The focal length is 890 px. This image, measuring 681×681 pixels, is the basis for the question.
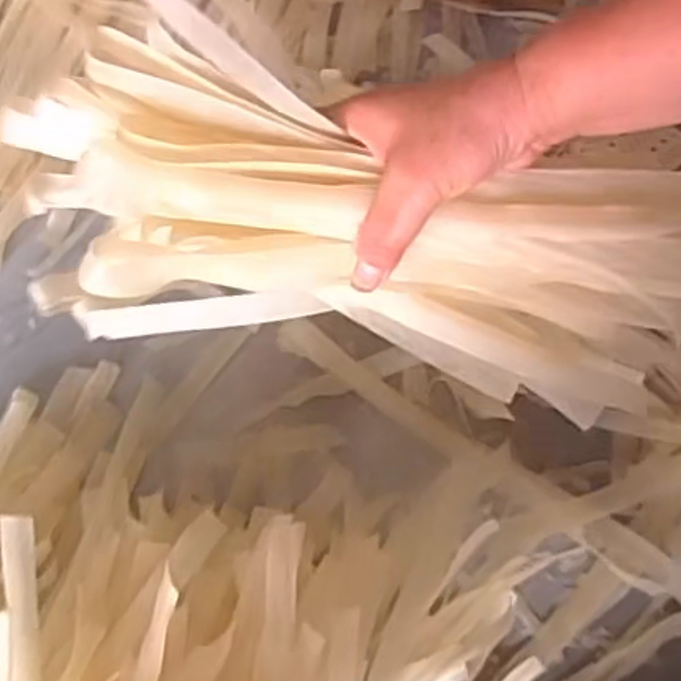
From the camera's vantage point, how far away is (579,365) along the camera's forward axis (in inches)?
18.26

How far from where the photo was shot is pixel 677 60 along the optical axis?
35.0 cm

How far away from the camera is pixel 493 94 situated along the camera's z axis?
14.70 inches

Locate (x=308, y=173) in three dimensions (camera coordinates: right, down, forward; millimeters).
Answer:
(-14, -77, 394)

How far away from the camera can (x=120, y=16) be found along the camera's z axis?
0.678 meters

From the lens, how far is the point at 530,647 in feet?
1.944

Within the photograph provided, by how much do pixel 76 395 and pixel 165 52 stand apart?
11.79 inches

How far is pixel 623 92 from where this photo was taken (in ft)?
1.200

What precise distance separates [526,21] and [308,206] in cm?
42.3

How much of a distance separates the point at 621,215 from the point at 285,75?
353 millimetres

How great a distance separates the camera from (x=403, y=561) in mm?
565

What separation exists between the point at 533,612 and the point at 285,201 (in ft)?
1.109

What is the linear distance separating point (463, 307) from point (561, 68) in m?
0.139

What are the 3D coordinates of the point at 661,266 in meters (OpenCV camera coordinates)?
(0.148, -0.037, 0.420)

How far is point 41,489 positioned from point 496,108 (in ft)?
1.197

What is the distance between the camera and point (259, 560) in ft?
1.537

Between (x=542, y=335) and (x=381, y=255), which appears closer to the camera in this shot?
(x=381, y=255)

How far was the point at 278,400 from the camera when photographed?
622 millimetres

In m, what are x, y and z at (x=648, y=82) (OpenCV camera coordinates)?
(0.127, -0.108, 0.361)
